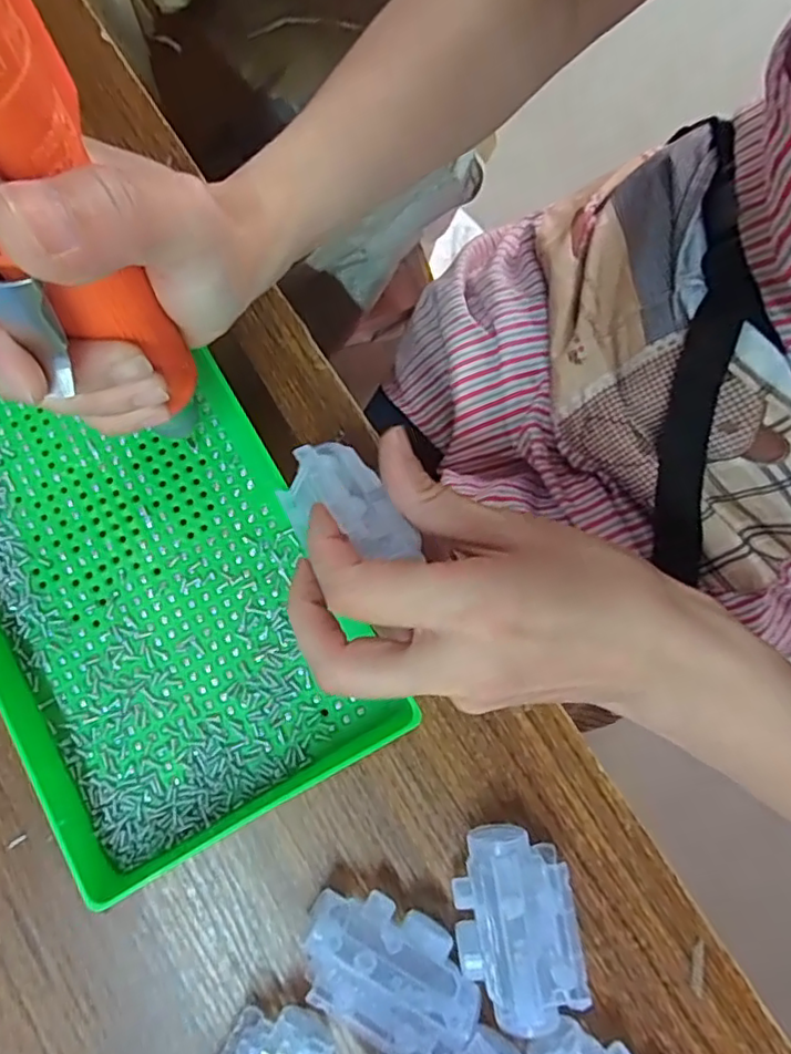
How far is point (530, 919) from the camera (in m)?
0.245
